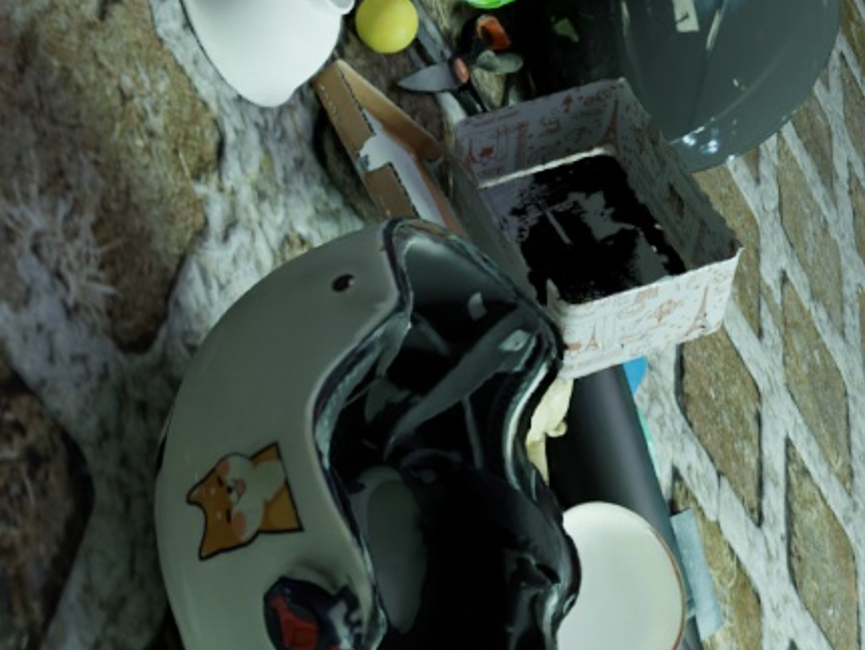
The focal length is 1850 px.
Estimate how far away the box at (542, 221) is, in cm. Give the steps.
Edges: (341, 60), (665, 349)
Real size ≈ 27.1 cm
Size in the image = √((665 - 341)² + (349 - 60)²) = 434 px
Distance from the camera = focal length × real size / size in the image = 1850 × 27.1 / 434 = 115.5 cm
